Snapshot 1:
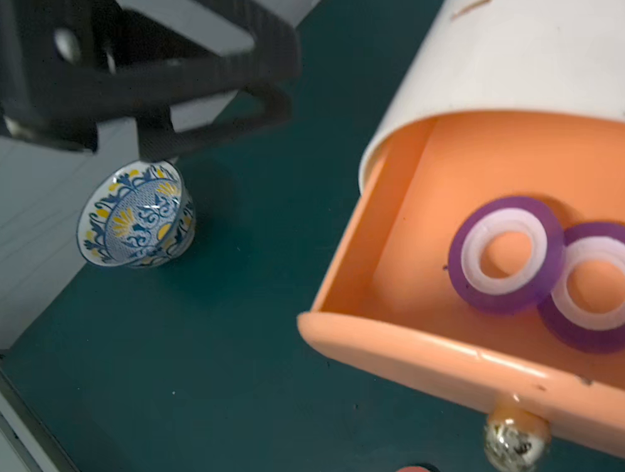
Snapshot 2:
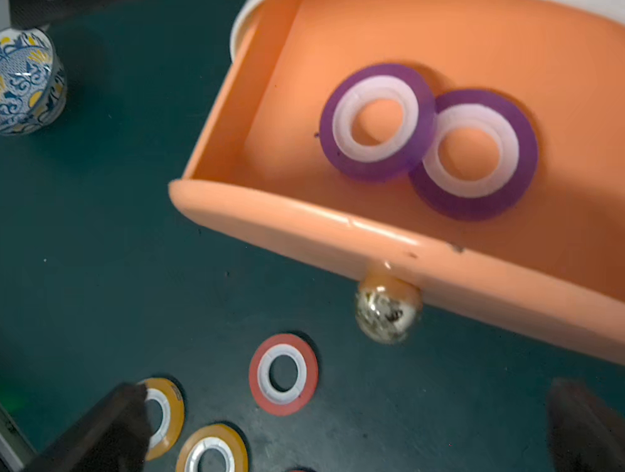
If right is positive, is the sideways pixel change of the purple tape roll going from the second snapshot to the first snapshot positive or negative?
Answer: positive
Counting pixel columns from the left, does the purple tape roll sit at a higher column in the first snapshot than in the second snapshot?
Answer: yes
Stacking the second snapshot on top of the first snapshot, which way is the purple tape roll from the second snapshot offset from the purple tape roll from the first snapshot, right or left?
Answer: left
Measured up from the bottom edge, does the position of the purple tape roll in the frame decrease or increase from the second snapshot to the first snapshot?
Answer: decrease
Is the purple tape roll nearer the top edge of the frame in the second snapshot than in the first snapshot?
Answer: yes
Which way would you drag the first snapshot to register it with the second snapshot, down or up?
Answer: up
